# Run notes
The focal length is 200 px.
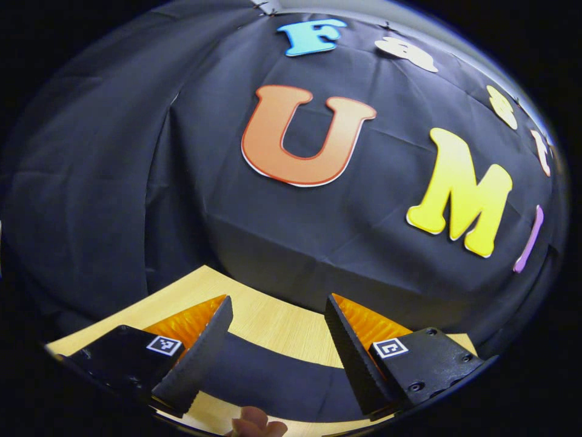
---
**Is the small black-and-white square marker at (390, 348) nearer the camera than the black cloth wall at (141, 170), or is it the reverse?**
small black-and-white square marker

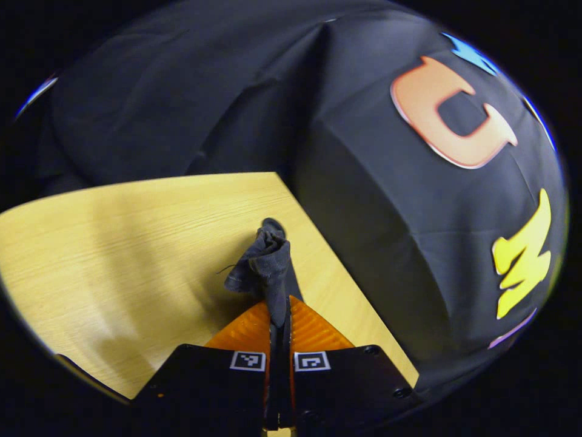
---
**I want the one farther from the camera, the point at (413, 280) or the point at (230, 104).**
point at (230, 104)

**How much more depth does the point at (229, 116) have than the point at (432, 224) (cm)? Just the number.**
15.1

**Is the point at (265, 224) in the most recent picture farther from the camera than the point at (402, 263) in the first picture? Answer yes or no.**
No.

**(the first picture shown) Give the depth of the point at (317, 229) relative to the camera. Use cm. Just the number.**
44.1

